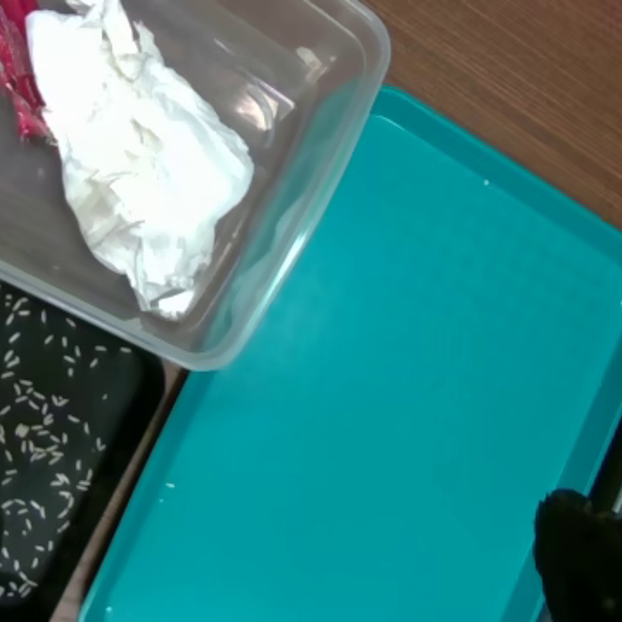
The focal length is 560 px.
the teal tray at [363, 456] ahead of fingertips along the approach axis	22.6 cm
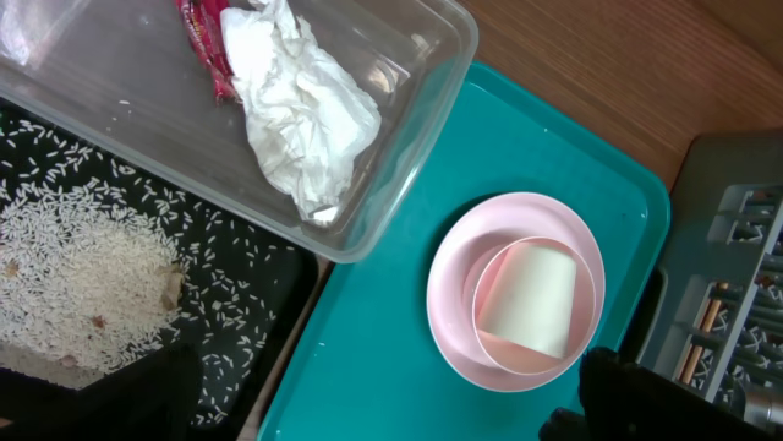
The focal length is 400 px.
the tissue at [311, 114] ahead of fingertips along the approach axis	23.4 cm
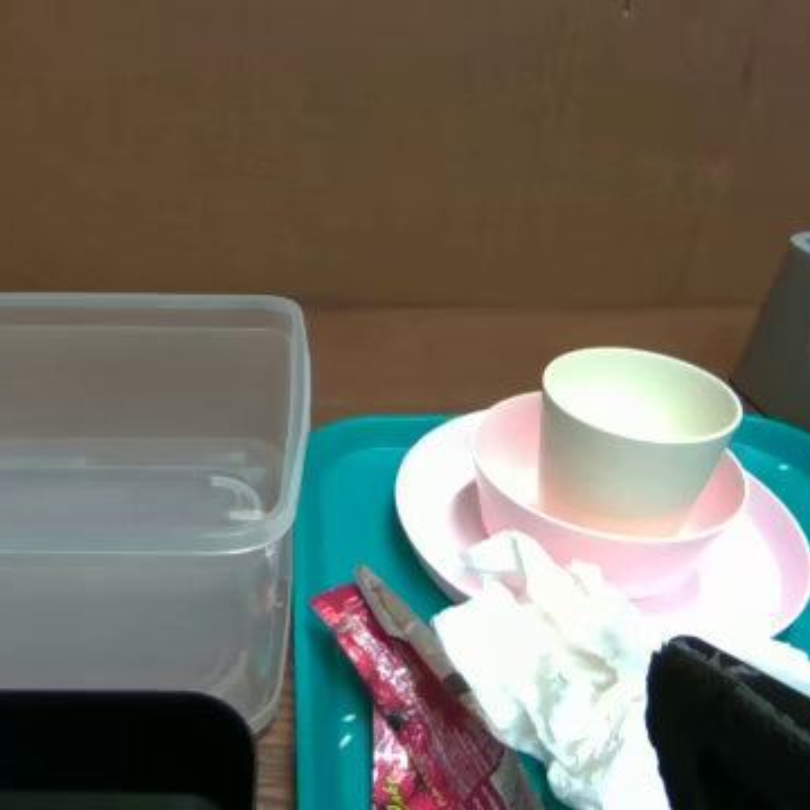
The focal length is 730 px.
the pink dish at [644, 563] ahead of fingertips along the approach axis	16.1 cm
